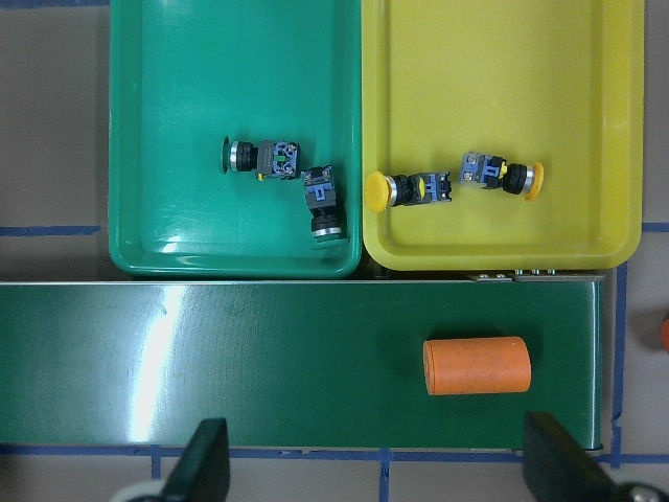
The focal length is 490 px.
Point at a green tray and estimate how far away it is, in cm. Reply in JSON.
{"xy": [254, 70], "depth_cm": 49.6}
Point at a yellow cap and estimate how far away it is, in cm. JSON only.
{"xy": [377, 188], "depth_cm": 44.2}
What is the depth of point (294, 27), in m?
0.492
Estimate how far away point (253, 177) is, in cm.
50.1
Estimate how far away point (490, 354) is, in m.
0.409
